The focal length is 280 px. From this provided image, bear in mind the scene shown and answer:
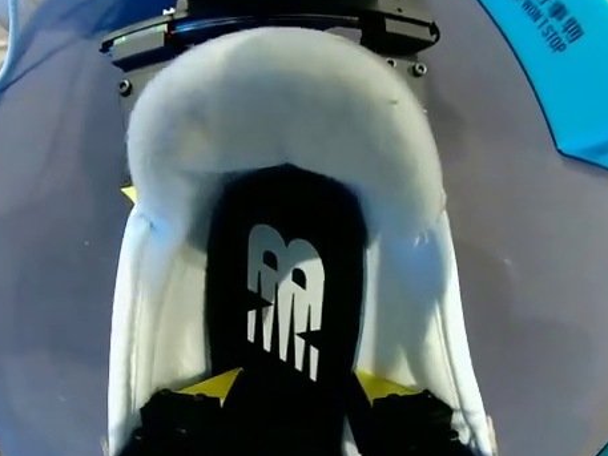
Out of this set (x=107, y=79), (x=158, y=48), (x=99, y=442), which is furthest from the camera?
(x=107, y=79)

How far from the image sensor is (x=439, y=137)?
0.510 ft

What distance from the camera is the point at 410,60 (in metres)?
0.094

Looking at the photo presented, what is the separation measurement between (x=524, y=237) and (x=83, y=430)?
0.345 metres

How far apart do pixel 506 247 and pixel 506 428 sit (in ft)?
0.451

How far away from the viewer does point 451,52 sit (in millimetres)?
170

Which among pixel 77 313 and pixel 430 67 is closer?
pixel 77 313

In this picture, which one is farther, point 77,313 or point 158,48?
point 77,313

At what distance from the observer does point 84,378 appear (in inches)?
4.78

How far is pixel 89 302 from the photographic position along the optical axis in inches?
5.12

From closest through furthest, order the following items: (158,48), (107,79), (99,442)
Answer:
1. (158,48)
2. (99,442)
3. (107,79)

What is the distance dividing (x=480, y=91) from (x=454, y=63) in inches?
1.16

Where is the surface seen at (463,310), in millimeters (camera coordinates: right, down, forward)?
(94, 45, 139)

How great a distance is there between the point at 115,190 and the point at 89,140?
0.173 feet

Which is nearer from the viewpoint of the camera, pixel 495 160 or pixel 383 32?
pixel 383 32

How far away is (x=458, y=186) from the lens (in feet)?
0.495

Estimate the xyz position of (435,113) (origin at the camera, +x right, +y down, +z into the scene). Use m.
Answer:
(0.085, -0.077, 0.158)

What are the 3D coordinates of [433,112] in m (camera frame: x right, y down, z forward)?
(0.083, -0.078, 0.158)

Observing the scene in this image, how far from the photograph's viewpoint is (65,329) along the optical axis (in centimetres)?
12.6

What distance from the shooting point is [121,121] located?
0.488 ft

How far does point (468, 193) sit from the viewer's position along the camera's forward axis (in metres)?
0.151

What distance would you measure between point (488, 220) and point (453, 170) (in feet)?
0.126
